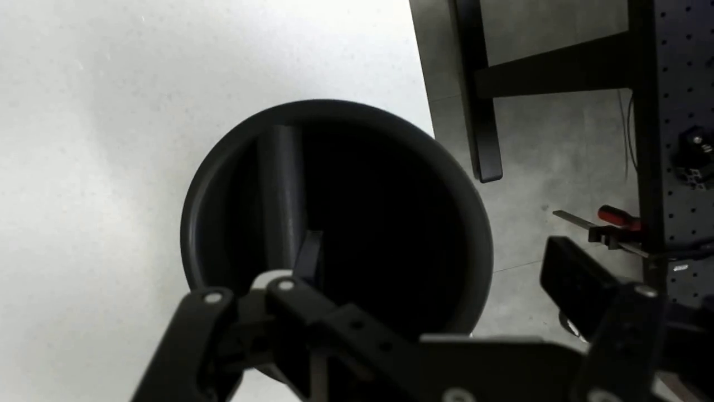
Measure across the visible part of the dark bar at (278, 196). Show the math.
Physical size ≈ 2.4 cm
Opposite edges: (261, 198), (305, 195)
Apparent size = sqrt((305 - 261)^2 + (198 - 195)^2) = 44 px
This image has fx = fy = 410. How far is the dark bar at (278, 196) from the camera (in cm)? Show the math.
Depth = focal length * physical size / apparent size = 410 * 2.4 / 44 = 22.4 cm
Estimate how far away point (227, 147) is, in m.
0.223
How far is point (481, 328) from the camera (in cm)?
145.6
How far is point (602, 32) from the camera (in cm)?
126.7
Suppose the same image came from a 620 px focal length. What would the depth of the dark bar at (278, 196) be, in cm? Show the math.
Depth = focal length * physical size / apparent size = 620 * 2.4 / 44 = 33.8 cm
